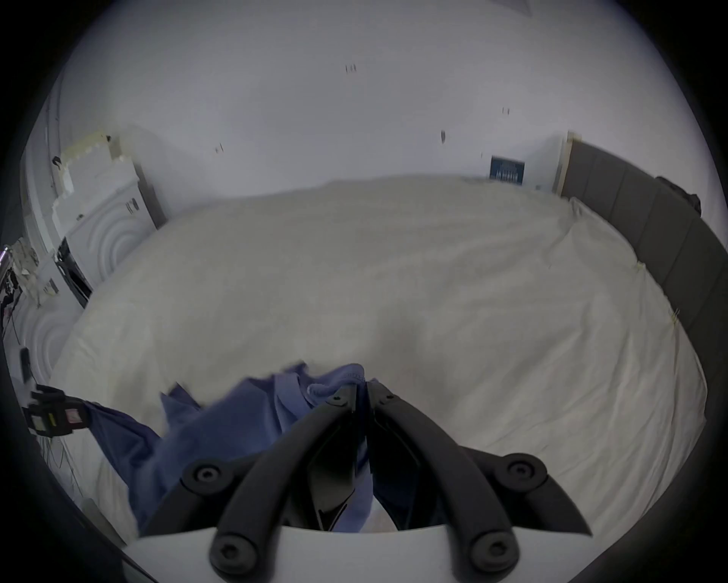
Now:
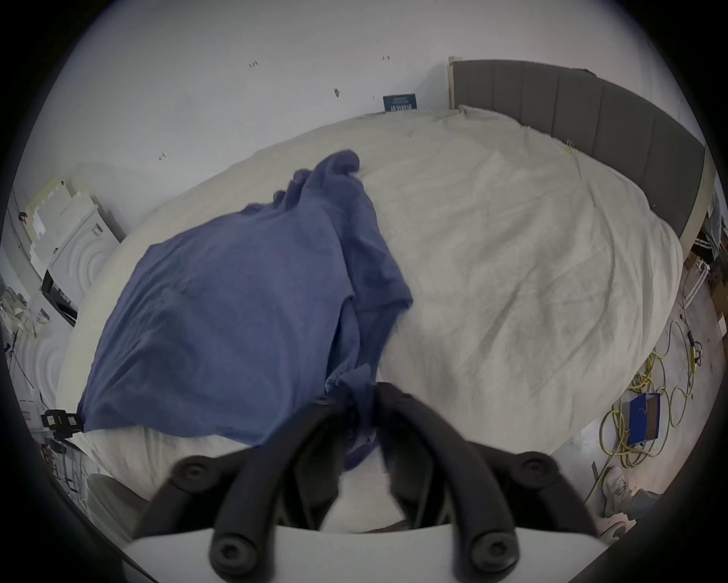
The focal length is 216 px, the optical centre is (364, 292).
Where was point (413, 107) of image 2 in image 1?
[519, 180]
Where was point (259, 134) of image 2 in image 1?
[340, 161]
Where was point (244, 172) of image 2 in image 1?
[316, 226]
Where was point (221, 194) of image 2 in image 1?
[278, 262]
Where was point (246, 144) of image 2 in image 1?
[321, 168]
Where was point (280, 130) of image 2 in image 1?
[366, 164]
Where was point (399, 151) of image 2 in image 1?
[548, 307]
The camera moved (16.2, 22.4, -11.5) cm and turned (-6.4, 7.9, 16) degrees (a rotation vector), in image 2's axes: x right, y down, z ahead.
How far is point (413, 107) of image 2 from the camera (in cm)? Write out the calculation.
In image 1: (519, 180)
Lens distortion: too large to triangulate
Depth ≈ 84.6 cm
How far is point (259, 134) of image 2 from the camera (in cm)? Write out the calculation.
In image 1: (340, 161)
Lens distortion: too large to triangulate
Depth ≈ 79.0 cm
